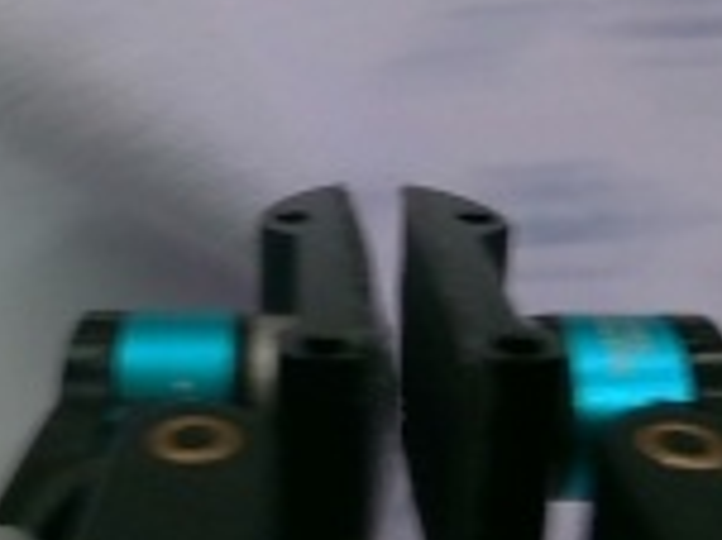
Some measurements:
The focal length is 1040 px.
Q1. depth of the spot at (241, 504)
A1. I'd say 64 millimeters.

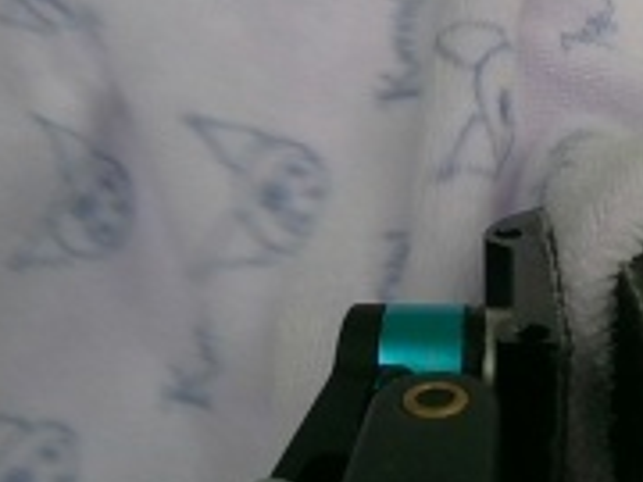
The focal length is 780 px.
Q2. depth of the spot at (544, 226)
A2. I'd say 103 millimeters.

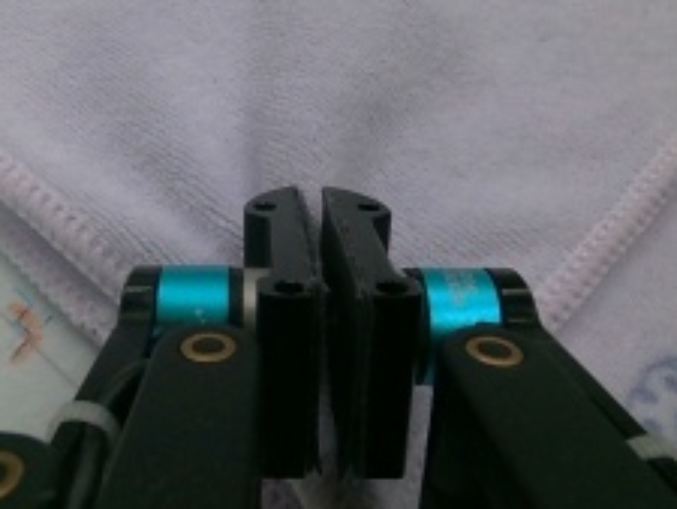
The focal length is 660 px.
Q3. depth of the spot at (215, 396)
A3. I'd say 63 millimeters.

